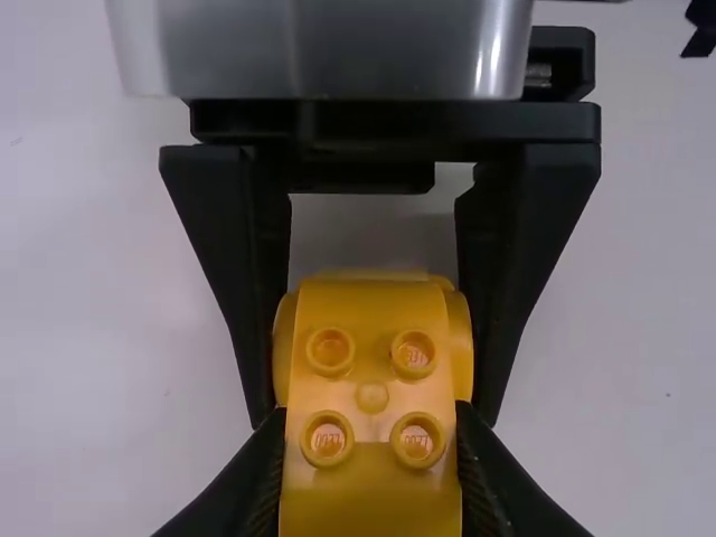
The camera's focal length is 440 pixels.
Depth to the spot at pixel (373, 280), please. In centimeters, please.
It's roughly 9.4cm from the lens.
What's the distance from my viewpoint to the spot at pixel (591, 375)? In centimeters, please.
Looks like 14.1cm.
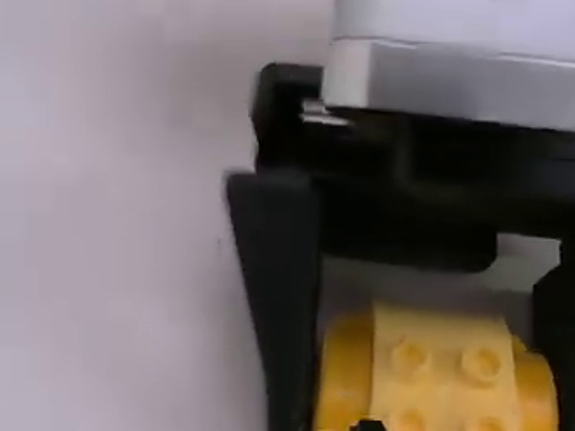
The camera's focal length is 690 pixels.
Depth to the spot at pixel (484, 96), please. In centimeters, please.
It's roughly 9.6cm from the lens.
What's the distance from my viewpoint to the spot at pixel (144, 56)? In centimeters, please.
Looks like 28.9cm.
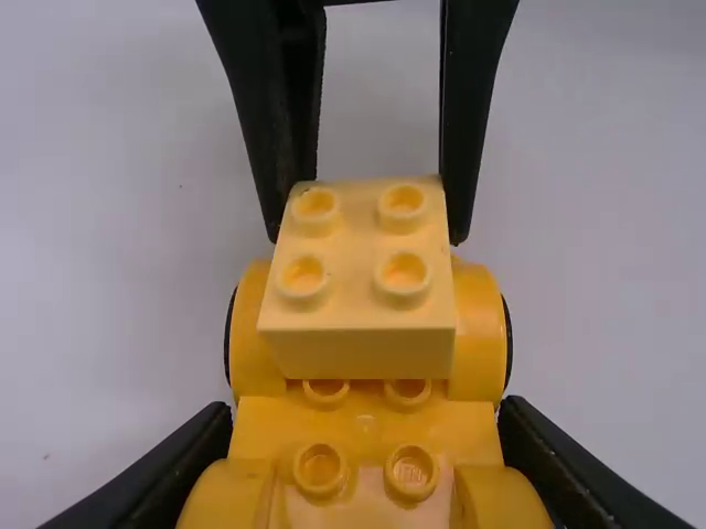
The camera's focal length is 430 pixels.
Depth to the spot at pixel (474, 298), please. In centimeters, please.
It's roughly 8.8cm from the lens.
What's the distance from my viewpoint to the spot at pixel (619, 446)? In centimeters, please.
Looks like 10.2cm.
